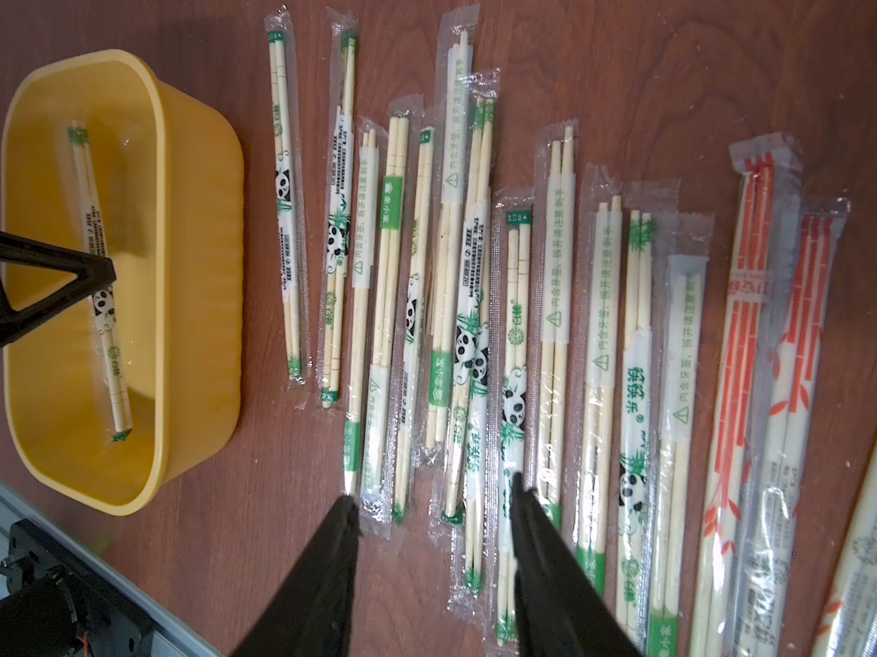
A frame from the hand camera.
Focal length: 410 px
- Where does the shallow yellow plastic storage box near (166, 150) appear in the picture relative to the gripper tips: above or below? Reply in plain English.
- In the picture, the shallow yellow plastic storage box near (166, 150) is above the gripper tips.
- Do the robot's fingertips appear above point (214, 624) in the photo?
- Yes.
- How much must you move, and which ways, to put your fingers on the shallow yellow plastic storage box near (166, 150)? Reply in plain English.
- Should be 0.140 m to the left, 0.056 m up and 0.147 m forward.
